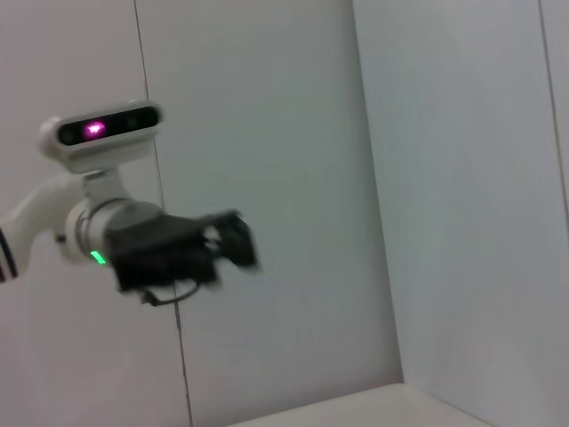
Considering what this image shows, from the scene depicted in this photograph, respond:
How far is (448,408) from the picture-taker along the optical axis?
787mm

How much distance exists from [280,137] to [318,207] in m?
0.135

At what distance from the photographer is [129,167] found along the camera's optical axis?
0.822 metres

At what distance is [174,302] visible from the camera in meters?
0.837

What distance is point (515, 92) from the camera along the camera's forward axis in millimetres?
603

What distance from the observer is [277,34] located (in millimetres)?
889

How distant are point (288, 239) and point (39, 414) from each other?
451mm

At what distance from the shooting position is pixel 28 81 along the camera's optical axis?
780 mm

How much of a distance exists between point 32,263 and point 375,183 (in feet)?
1.832

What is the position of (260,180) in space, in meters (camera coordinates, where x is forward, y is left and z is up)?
(0.882, 0.050, 0.058)

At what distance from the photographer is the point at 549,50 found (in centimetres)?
55.2

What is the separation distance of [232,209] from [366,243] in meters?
0.244

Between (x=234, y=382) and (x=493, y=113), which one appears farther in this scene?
(x=234, y=382)

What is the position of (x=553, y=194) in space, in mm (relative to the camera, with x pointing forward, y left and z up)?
(571, -276, 22)

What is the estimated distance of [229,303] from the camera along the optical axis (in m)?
0.867

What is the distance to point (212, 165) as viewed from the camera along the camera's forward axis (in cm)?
85.8

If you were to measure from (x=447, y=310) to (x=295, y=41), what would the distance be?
1.619 feet

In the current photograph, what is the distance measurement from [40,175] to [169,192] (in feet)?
0.598

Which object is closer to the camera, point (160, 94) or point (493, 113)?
point (493, 113)

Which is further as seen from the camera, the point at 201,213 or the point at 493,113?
the point at 201,213

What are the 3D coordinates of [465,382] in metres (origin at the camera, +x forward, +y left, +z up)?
(0.753, -0.243, -0.232)
